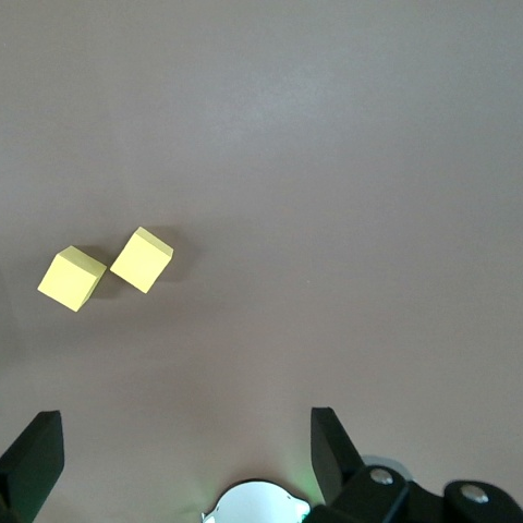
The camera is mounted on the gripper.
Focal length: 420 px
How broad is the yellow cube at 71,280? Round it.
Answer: Just about 7 centimeters.
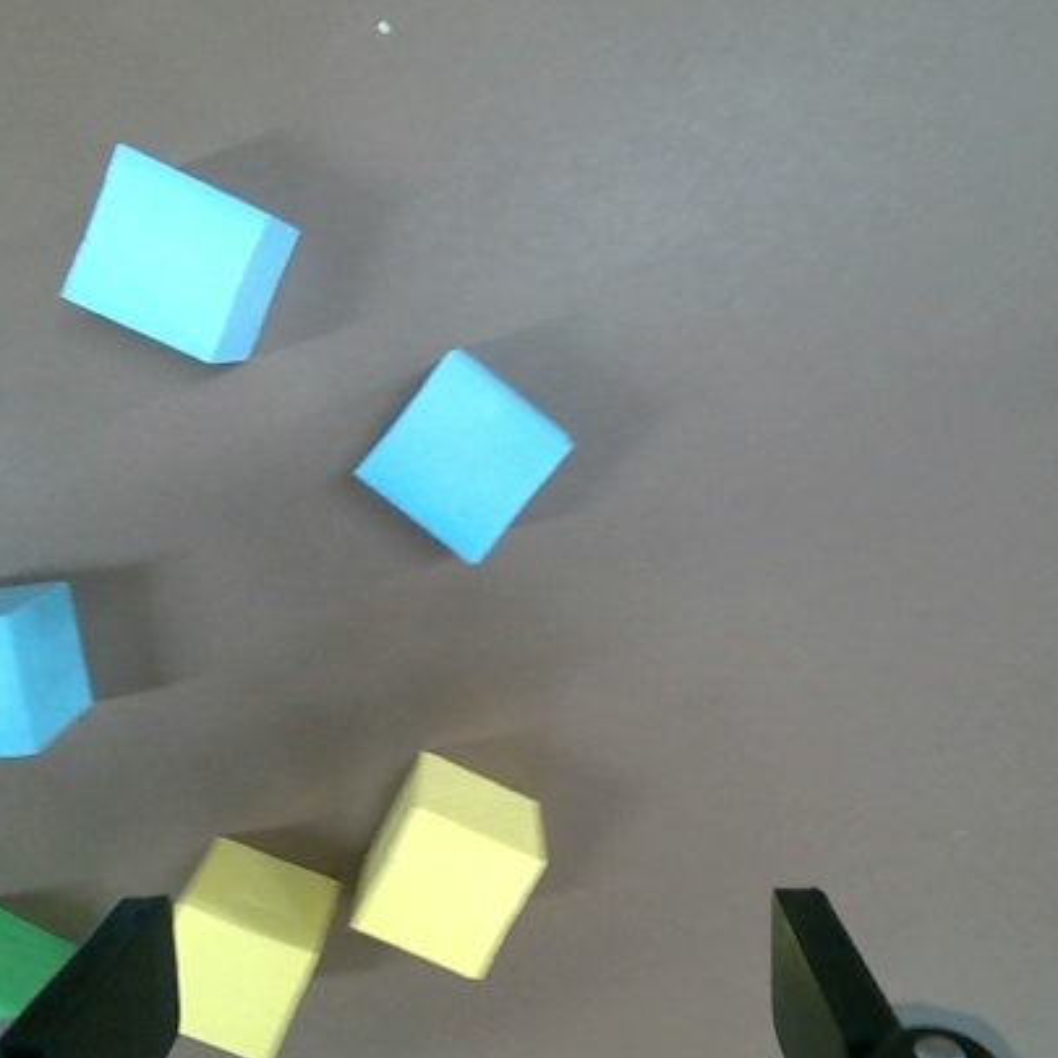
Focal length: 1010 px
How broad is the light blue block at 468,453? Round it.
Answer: Just about 6 centimeters.
